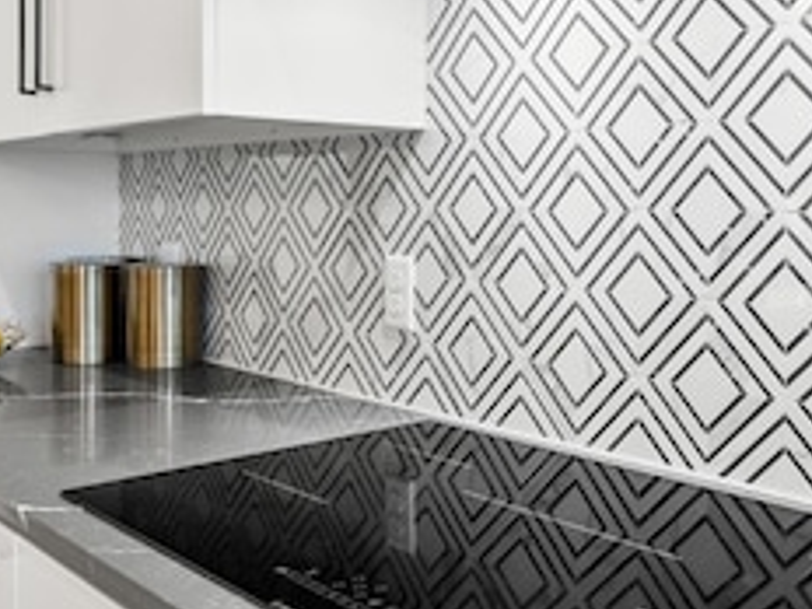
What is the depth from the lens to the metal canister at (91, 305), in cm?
220.9
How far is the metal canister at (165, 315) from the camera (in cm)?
214.3
